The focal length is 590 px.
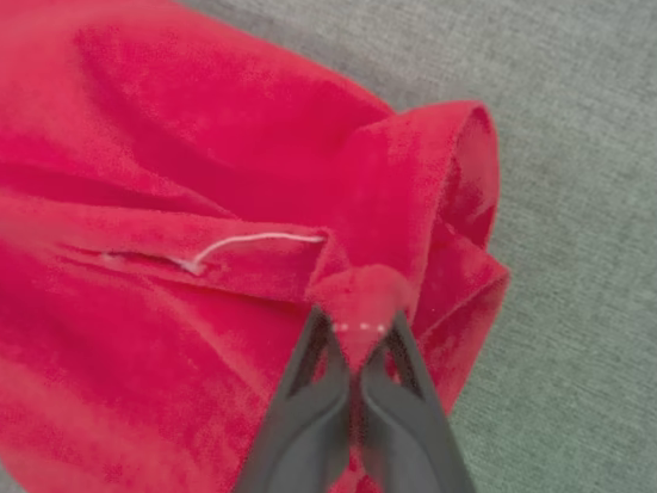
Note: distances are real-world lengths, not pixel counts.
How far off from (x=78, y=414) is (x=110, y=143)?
0.230ft

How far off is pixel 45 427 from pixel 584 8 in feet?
0.583

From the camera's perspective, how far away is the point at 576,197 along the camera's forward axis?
0.147m

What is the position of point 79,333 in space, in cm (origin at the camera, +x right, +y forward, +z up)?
(-6.4, 15.6, -2.2)

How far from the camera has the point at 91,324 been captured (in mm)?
155

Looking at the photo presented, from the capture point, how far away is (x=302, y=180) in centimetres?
14.5

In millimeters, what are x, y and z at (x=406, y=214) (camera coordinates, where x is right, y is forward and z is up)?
(16, 118, 7)

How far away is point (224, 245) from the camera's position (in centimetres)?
13.0

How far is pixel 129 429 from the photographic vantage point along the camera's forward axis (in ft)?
0.502

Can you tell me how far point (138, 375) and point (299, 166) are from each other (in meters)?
0.067

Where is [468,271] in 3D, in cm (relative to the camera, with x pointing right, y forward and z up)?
(3.2, 13.5, -0.5)

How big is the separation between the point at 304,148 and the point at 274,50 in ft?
0.079

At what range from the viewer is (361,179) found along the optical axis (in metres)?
0.129

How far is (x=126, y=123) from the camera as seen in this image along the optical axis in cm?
14.6

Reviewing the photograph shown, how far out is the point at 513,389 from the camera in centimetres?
14.6

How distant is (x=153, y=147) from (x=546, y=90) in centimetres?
10.0

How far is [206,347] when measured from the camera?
0.148 m

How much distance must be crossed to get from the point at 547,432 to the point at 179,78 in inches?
4.92
